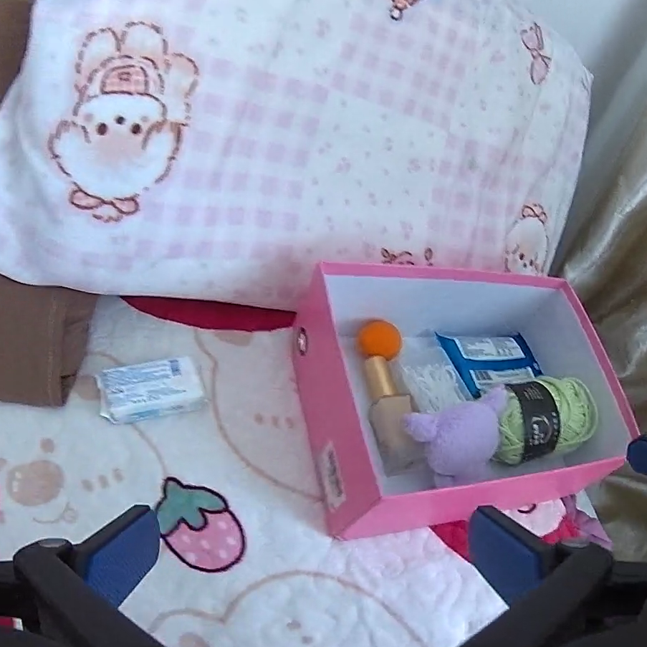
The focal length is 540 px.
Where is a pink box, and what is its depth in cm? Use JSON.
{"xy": [454, 503], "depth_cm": 39.0}
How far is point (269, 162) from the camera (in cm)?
41.6
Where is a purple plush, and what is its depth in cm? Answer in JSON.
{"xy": [454, 440], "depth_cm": 42.9}
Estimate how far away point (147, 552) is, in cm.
13.0
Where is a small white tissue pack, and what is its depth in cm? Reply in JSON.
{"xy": [151, 386], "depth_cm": 42.5}
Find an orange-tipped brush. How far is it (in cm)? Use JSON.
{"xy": [379, 339], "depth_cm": 50.2}
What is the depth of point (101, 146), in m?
0.328
